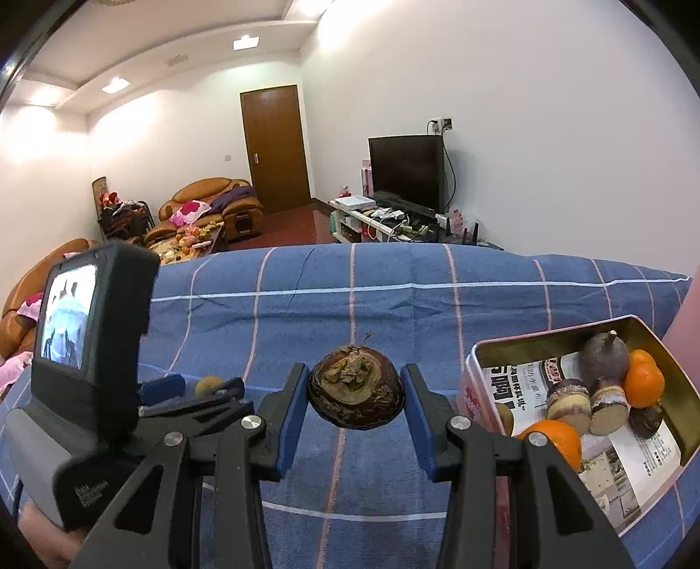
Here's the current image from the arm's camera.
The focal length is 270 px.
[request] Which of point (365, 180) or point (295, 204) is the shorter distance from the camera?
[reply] point (365, 180)
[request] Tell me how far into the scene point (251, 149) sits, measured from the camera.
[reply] 3.39 m
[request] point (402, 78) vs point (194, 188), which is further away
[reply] point (194, 188)
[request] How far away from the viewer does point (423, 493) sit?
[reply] 0.12 m
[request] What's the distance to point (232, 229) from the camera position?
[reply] 2.85 m
